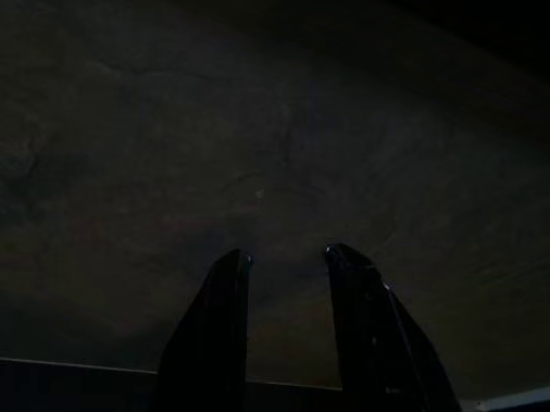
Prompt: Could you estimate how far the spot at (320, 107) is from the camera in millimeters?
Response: 205 mm, roughly.

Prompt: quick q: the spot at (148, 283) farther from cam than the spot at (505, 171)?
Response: Yep.

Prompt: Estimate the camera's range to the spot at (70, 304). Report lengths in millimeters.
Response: The camera is 335 mm from the spot at (70, 304).

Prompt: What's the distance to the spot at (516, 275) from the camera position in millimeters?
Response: Approximately 353 mm.

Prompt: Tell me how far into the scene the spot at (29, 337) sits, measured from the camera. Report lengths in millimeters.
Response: Roughly 382 mm from the viewpoint.

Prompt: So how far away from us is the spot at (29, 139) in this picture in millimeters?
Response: About 207 mm.

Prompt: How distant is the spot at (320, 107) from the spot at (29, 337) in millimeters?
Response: Approximately 335 mm.

